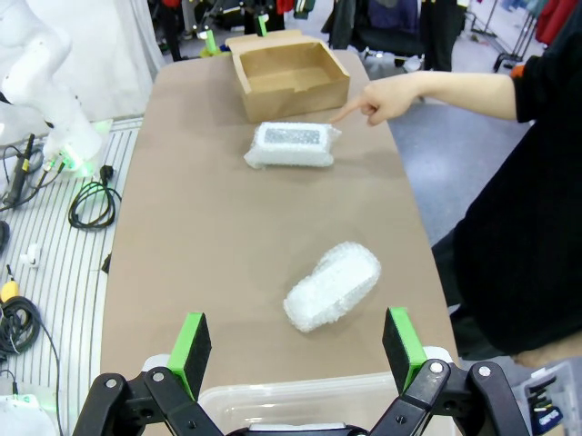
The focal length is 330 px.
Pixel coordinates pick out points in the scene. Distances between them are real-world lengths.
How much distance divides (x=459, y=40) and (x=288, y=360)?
3.674 m

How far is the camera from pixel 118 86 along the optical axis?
174.7 centimetres

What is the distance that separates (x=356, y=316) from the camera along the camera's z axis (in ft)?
1.688

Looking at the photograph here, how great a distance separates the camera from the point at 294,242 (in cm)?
58.3

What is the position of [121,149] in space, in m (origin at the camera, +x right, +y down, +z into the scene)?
(-0.504, -0.223, 0.875)

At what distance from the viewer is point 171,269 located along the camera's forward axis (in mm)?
552

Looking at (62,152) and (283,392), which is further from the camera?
(62,152)

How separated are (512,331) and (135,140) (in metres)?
1.082

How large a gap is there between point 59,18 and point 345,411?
2.088 meters

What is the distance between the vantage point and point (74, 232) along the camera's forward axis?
74.0 cm

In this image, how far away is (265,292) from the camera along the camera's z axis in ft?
1.756

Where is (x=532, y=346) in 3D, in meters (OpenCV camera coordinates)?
(0.490, 0.248, 0.516)

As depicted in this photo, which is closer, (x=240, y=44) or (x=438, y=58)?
(x=240, y=44)

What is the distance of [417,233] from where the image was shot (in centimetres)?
59.2

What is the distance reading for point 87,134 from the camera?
79.5 cm

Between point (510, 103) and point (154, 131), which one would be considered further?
point (154, 131)

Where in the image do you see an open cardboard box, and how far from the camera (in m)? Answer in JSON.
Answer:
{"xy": [292, 74], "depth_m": 0.835}

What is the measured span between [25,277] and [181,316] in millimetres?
551
